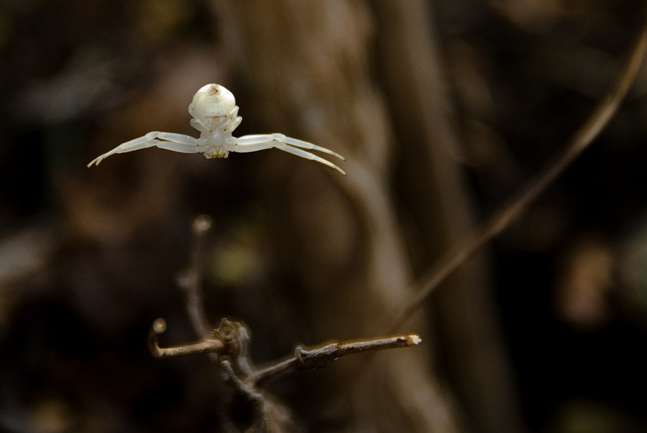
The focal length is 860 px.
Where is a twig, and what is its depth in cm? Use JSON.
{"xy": [331, 355], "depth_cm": 7.4}
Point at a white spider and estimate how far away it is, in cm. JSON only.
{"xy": [219, 133], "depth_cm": 7.8}
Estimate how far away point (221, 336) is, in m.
0.078
